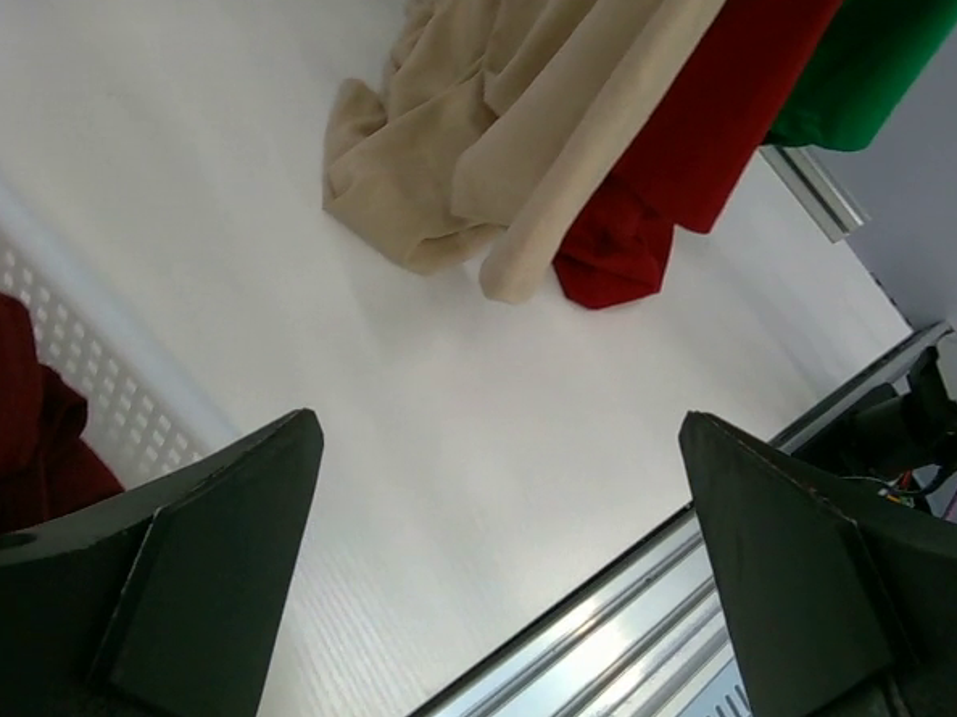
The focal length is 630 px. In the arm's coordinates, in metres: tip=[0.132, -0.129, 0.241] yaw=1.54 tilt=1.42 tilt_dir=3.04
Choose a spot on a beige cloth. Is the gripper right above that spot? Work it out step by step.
Beige cloth: at (530, 142)
Going straight down, the gripper lands at: (313, 581)
Gap right in the image ≈ 0.049 m
Gap up in the image ≈ 0.197 m
Image right, in the arm's axes = (cos(yaw), sin(yaw)) = (cos(1.54), sin(1.54)) = (0.031, 1.000)
Image up, in the arm's axes = (-sin(yaw), cos(yaw)) = (-1.000, 0.031)
Move = gap right × image right + gap up × image up = 0.049 × (0.031, 1.000) + 0.197 × (-1.000, 0.031) = (-0.195, 0.055) m
New position = tip + move = (0.132, -0.129) + (-0.195, 0.055) = (-0.063, -0.074) m
Distance to move = √((-0.195)² + 0.055²) = 0.203 m
Lined up (within 0.02 m)? 0.203 ≥ 0.02, so no
